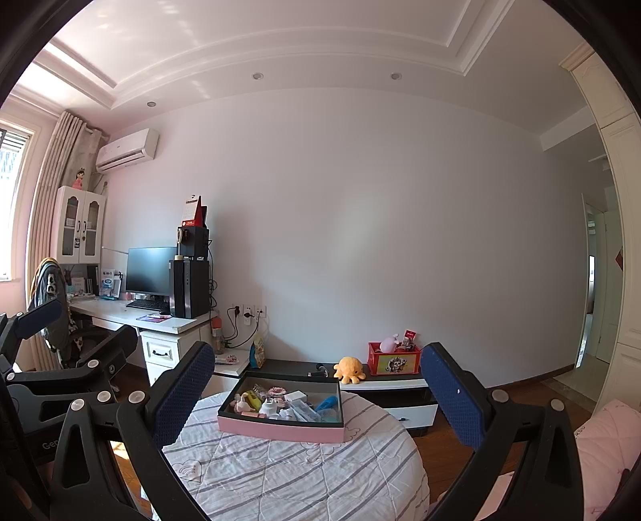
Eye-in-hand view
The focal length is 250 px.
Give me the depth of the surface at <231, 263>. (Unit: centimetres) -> Roughly 168.7 cm
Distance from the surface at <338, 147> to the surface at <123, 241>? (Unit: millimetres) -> Roughly 2023 mm
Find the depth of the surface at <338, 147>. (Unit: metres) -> Roughly 1.646 m
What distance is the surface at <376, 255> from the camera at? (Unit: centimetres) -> Roughly 164.4 cm
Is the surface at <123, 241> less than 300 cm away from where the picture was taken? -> Yep
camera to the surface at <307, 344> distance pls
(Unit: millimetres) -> Roughly 1669 mm
